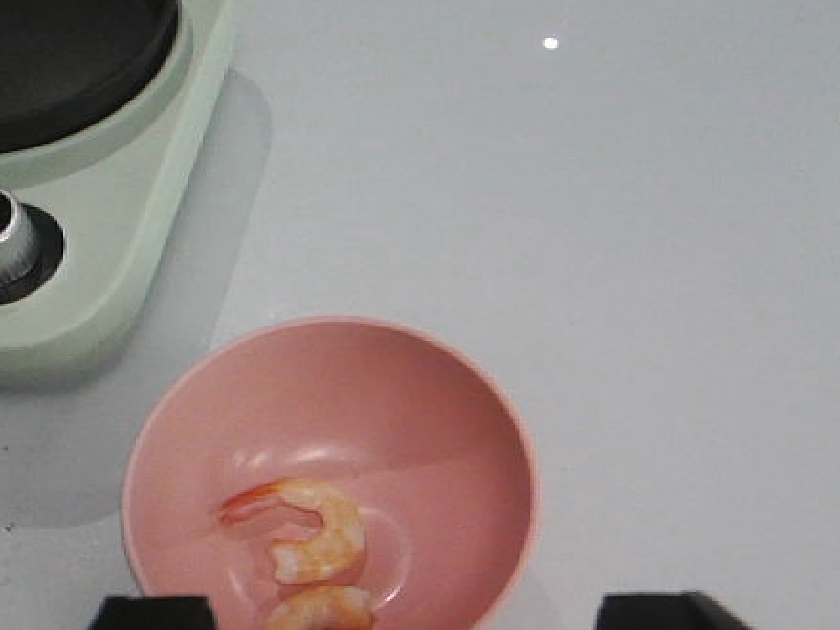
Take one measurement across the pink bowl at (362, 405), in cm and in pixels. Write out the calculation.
True size ~ 13.0 cm
Opposite edges: (189, 372), (475, 627)
Size in pixels = sqrt((475 - 189)**2 + (627 - 372)**2) = 383 px
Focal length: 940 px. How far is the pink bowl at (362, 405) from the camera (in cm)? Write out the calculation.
Depth = focal length * true size / size in pixels = 940 * 13.0 / 383 = 31.9 cm
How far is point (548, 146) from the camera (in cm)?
47.2
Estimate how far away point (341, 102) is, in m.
0.487
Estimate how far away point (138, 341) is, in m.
0.406
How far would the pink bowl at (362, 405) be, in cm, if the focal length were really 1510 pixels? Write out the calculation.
Depth = focal length * true size / size in pixels = 1510 * 13.0 / 383 = 51.3 cm
